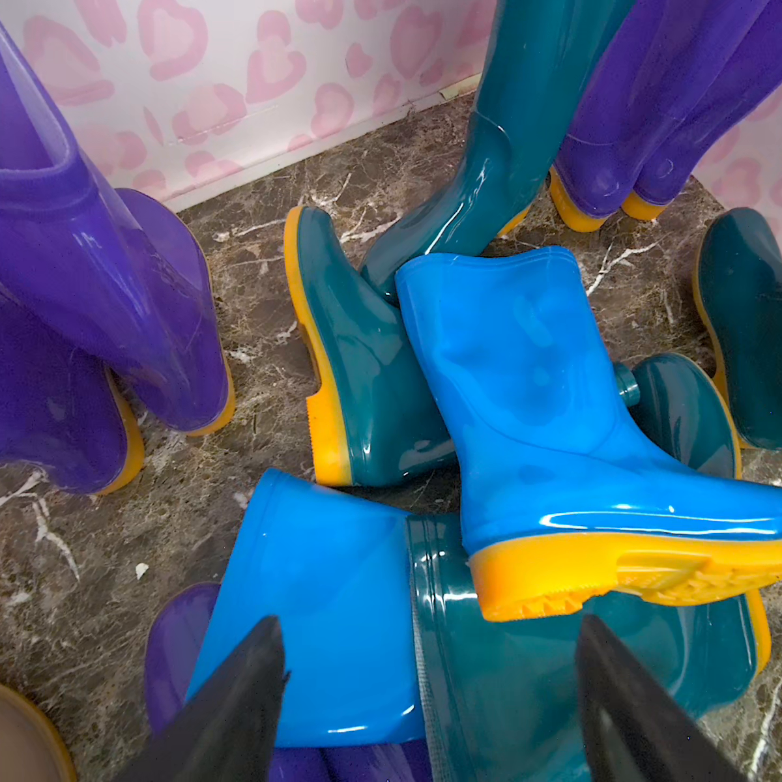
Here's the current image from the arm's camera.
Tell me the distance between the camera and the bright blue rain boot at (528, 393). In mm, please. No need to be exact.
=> It's about 292 millimetres away.
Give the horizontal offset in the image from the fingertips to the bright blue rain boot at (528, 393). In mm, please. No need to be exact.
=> 66 millimetres to the right, roughly.
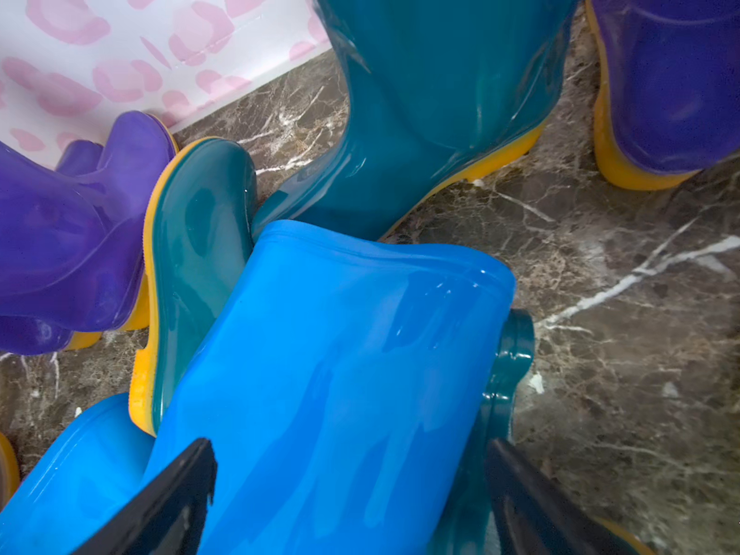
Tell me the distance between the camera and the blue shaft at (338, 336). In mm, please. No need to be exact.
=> It's about 154 millimetres away.
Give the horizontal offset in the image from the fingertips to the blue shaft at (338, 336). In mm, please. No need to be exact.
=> 5 millimetres to the left, roughly.
